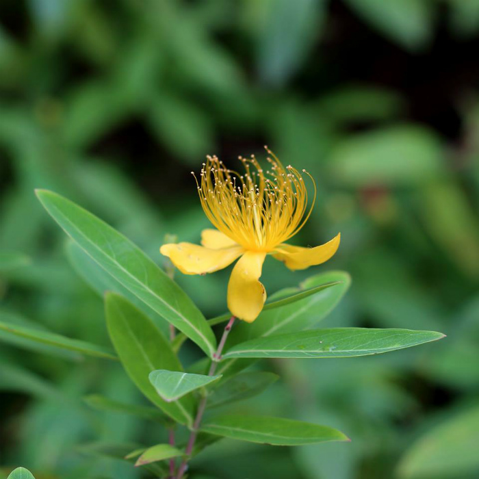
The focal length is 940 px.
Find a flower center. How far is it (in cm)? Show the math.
Location: (254, 202)
Endpoints: (198, 187), (309, 214)
Size in the image = sqrt((309 - 198)**2 + (214 - 187)**2) = 114 px
Real size ~ 3.3 cm
Depth = focal length * real size / size in the image = 940 * 3.3 / 114 = 27.2 cm
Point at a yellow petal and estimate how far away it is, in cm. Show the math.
Location: (199, 257)
Endpoints: (161, 254), (239, 255)
Size in the image = sqrt((239 - 161)**2 + (255 - 254)**2) = 78 px
Real size ~ 2.1 cm
Depth = focal length * real size / size in the image = 940 * 2.1 / 78 = 25.3 cm
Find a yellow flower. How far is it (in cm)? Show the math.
Location: (249, 228)
Endpoints: (228, 307), (278, 159)
Size in the image = sqrt((278 - 228)**2 + (307 - 159)**2) = 156 px
Real size ~ 4.4 cm
Depth = focal length * real size / size in the image = 940 * 4.4 / 156 = 26.5 cm
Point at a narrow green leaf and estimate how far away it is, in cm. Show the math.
Location: (332, 342)
Endpoints: (223, 354), (443, 336)
Size in the image = sqrt((443 - 223)**2 + (354 - 336)**2) = 221 px
Real size ~ 5.5 cm
Depth = focal length * real size / size in the image = 940 * 5.5 / 221 = 23.4 cm
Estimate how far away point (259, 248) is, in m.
0.27
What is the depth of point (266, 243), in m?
0.27
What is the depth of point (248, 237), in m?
0.27
